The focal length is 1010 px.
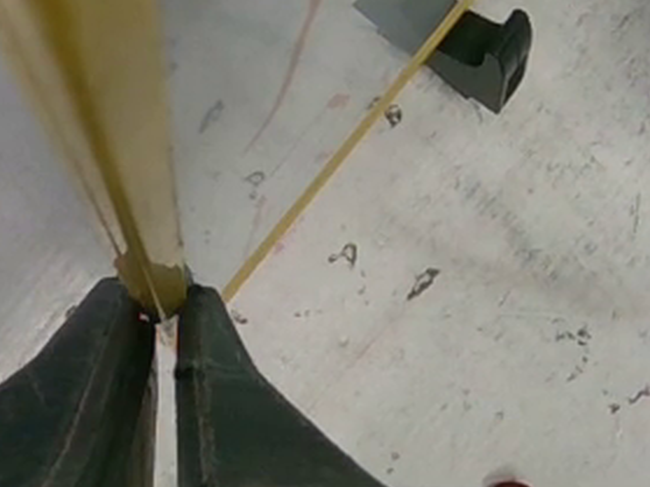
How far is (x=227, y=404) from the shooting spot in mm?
96

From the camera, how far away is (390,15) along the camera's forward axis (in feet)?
0.846

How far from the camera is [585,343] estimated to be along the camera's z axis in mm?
295

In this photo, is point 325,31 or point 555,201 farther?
point 555,201

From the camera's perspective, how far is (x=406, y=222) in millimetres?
266

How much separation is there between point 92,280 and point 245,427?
14.9cm

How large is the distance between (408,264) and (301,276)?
30 millimetres

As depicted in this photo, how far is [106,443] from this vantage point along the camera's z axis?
0.298ft

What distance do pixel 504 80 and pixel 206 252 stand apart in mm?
83

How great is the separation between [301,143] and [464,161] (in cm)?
4.6

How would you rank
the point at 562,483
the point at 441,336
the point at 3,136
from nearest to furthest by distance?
the point at 3,136 → the point at 441,336 → the point at 562,483

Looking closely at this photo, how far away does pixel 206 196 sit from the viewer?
0.244 m

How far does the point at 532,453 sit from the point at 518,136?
0.089m

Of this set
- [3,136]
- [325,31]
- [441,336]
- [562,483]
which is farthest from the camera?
[562,483]

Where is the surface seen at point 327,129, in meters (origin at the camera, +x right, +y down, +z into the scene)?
(0.000, -0.029, 0.254)

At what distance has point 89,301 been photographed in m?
0.129

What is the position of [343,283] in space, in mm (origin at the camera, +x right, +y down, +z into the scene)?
(4, 10, 260)

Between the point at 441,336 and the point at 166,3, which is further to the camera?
the point at 441,336

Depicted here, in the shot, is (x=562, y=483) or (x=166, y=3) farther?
(x=562, y=483)

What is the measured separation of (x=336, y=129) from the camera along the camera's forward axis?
255 millimetres

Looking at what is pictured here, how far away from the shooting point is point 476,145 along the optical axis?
10.67 inches

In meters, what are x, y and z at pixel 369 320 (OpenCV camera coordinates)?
(0.010, 0.020, 0.265)
